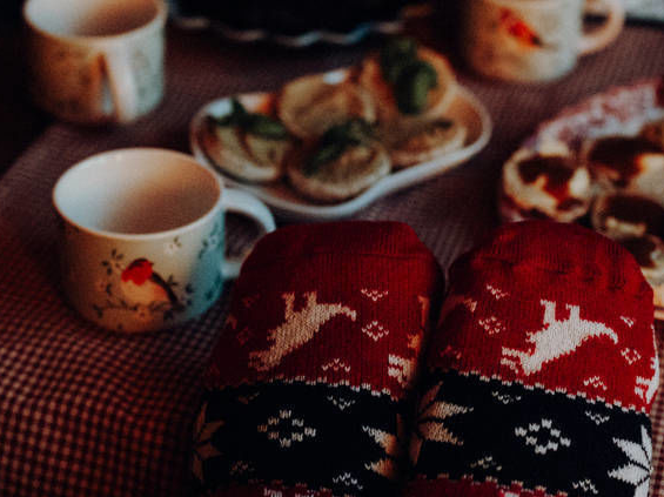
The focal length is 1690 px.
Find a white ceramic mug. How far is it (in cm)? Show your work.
Location: (146, 237)
Opposite edges: (60, 261), (263, 205)
Size in the image = sqrt((263 - 60)^2 + (261 - 205)^2) = 211 px
True size ≈ 10.8 cm
Depth = focal length * true size / size in the image = 1690 * 10.8 / 211 = 86.5 cm
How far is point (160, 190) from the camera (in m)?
0.912
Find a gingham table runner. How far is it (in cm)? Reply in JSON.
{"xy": [128, 404], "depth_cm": 83.4}
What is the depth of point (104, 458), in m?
0.832
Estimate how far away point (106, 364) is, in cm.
85.1
